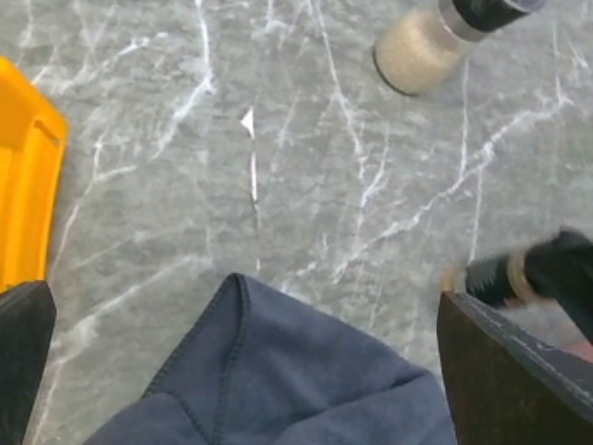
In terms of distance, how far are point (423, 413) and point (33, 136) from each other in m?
0.291

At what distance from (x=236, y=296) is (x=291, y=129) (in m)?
0.142

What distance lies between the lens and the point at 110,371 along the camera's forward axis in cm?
38.0

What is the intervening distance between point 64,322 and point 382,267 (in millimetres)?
231

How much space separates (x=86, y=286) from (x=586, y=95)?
1.803ft

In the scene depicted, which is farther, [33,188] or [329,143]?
[329,143]

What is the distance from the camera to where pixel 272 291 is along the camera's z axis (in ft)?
1.437

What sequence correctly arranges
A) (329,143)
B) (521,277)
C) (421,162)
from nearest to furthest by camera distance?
(521,277)
(329,143)
(421,162)

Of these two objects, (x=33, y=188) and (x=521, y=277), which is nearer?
(x=33, y=188)

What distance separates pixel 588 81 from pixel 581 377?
69.0 centimetres

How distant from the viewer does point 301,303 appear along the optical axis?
44.8 cm

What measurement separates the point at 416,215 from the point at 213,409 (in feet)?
0.746

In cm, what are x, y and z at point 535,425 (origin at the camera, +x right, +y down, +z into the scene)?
(3.3, 2.8, 9.5)

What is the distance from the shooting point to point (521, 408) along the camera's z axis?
100 millimetres

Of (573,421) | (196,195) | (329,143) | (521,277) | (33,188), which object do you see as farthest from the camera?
(329,143)

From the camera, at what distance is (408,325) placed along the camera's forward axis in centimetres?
49.4

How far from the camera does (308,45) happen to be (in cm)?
53.3

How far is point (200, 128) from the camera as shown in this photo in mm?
461

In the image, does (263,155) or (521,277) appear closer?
(521,277)

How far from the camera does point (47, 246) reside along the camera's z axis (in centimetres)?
35.4

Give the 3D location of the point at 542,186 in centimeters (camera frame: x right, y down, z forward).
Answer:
(22.3, -3.3, 61.8)

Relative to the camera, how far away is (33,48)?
41.9cm

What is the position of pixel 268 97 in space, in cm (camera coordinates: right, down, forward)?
(-2.1, -9.3, 49.7)
